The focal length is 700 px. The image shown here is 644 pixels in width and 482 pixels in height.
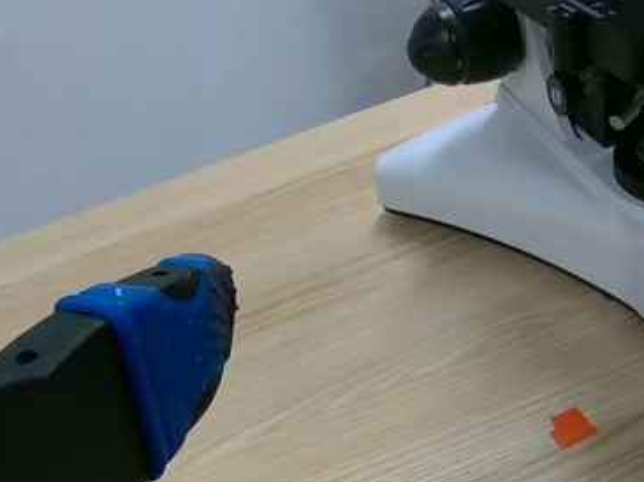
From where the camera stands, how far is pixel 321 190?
0.543 m

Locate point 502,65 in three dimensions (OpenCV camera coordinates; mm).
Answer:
(100, -97, 380)

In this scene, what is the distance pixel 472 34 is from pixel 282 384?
0.218 meters

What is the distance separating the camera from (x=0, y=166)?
114.0 centimetres

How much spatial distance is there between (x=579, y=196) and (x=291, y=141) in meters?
0.315

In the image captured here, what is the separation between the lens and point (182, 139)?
1.301 metres

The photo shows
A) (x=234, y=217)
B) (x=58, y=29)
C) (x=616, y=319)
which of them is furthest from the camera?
(x=58, y=29)

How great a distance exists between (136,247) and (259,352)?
0.177 metres

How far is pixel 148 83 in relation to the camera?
123.5 cm

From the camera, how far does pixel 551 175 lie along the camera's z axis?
376 millimetres

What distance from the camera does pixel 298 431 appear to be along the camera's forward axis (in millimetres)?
364

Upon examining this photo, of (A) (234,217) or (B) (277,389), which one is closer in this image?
(B) (277,389)

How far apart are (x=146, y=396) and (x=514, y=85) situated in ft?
1.186

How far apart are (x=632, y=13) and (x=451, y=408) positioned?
20.5 centimetres

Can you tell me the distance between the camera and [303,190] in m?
0.550

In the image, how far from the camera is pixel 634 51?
8.71 inches

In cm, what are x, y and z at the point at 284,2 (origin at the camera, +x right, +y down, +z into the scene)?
(-6.7, -44.8, 136.1)

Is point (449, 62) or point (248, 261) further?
point (248, 261)

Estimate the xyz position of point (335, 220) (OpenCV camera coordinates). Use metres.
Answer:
(0.010, -0.014, 0.506)

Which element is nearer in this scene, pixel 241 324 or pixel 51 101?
pixel 241 324

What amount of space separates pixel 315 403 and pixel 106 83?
0.950 metres

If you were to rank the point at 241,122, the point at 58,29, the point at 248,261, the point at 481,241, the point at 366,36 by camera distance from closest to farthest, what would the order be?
the point at 481,241
the point at 248,261
the point at 58,29
the point at 241,122
the point at 366,36

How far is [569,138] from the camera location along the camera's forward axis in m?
0.371
